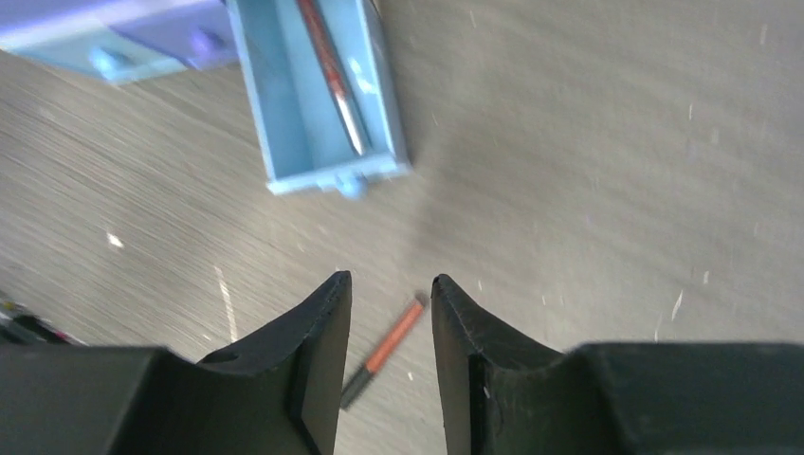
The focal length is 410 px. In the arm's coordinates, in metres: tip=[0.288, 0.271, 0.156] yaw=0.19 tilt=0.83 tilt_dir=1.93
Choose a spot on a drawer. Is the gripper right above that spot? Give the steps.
Drawer: at (188, 32)
Where the gripper would land: (428, 246)
Gap right in the picture ≈ -0.152 m
Gap up in the picture ≈ 0.141 m
Picture right, in the arm's axes = (cos(yaw), sin(yaw)) = (cos(0.19), sin(0.19)) = (0.982, 0.189)
Picture up, in the arm's axes = (-sin(yaw), cos(yaw)) = (-0.189, 0.982)
Move = gap right * picture right + gap up * picture up = -0.152 * (0.982, 0.189) + 0.141 * (-0.189, 0.982) = (-0.176, 0.110) m
New position = tip + move = (0.288, 0.271) + (-0.176, 0.110) = (0.112, 0.381) m
Distance to move = sqrt((-0.176)^2 + 0.110^2) = 0.208 m
Lined up (within 0.02 m)? 0.208 >= 0.02, so no
